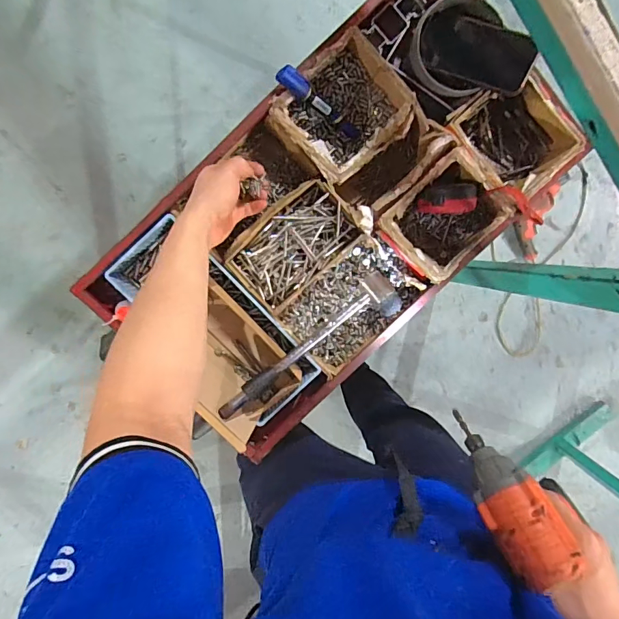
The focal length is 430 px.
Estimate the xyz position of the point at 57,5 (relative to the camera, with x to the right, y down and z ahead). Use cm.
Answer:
(-65.1, -78.5, 111.3)

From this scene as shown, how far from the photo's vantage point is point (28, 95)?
44.28 inches

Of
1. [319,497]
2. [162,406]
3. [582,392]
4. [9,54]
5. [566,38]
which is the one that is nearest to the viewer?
[162,406]

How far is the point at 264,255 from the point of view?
59.7 cm

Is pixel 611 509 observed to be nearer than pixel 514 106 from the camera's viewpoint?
No

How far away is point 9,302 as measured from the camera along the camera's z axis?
1.217 metres

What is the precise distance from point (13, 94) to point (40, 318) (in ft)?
1.960

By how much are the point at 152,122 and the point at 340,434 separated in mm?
1039

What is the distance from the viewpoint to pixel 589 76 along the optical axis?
16.36 inches

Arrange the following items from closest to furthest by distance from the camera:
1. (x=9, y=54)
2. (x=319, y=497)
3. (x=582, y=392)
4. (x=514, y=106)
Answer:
(x=319, y=497), (x=514, y=106), (x=9, y=54), (x=582, y=392)

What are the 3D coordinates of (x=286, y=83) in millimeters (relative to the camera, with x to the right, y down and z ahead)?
(-28, -280, 533)

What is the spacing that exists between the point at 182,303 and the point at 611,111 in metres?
0.456

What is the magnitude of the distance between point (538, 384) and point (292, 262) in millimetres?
1118

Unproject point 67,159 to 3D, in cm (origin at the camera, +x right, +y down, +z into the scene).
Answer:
(-66.0, -40.8, 117.2)

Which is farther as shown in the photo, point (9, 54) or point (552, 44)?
point (9, 54)

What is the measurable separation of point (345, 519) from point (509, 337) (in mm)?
1047

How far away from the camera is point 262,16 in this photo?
3.879 feet

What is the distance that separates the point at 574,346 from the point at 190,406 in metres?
1.366

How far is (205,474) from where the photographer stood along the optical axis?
4.264ft

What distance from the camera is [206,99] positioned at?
1.229 meters

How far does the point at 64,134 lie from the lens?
116.3 cm

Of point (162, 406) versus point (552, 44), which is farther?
point (552, 44)

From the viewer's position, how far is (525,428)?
138.3 centimetres
